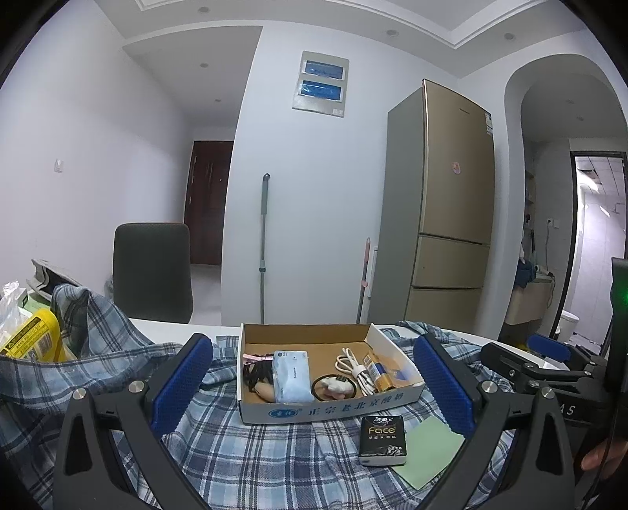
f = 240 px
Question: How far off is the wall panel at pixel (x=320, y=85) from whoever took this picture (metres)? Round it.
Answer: Approximately 1.24 metres.

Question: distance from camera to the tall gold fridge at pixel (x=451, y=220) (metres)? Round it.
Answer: Around 1.02 metres.

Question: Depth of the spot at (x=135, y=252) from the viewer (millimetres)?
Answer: It's about 778 millimetres away.

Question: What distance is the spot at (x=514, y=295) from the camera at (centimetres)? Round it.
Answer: The spot at (x=514, y=295) sits about 135 centimetres away.

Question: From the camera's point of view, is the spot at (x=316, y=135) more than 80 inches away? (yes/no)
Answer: No

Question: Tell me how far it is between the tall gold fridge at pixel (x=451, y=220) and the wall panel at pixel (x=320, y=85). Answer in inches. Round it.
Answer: It comes to 45 inches.

